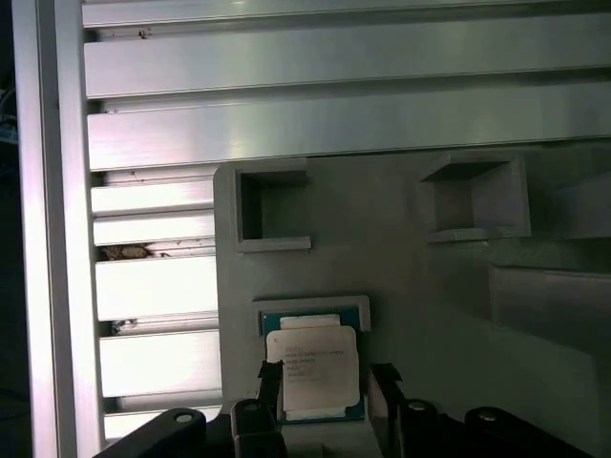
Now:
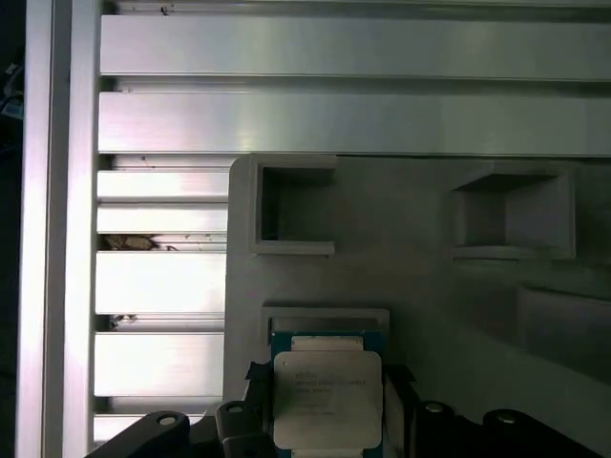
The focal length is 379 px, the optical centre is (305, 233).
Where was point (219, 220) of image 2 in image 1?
[206, 225]
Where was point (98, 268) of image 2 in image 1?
[98, 278]
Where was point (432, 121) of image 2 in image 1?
[398, 118]
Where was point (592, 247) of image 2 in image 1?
[554, 224]
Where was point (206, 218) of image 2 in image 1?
[195, 224]
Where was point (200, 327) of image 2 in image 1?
[197, 326]
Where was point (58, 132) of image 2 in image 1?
[52, 154]
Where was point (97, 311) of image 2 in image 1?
[100, 318]
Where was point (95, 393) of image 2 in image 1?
[104, 395]
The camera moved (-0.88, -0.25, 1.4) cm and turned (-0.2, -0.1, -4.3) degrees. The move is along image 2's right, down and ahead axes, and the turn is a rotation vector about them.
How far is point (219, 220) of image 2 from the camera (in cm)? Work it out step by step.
In image 1: (206, 225)
Lens distortion: small
With the camera's turn undone = (206, 225) rotated by (0.2, 0.1, 4.3) degrees = (208, 216)
Shift in x = 208 - 219 = -11 px
Pixels from centre = 208 - 305 = -97 px
Depth = (focal length * move right - pixels from centre * move ahead) / shift = (379 * (-0.88) - (-97) * 1.4) / (-11) = (-333.52 - (-135.8)) / (-11) = -197.72 / (-11) = 18.0 cm
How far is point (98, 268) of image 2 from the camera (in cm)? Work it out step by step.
In image 1: (98, 278)
Lens distortion: small
With the camera's turn undone = (98, 278) rotated by (0.2, 0.1, 4.3) degrees = (96, 261)
Shift in y = 261 - 268 = -7 px, too small to triangulate
Estimated depth: about 18.5 cm
